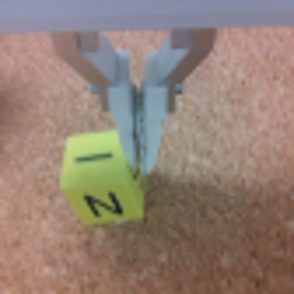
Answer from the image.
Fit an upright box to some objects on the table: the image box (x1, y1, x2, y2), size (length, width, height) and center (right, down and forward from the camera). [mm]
- yellow letter cube: [60, 130, 144, 224]; [35, 32, 37]; [-21, 18, 193] mm

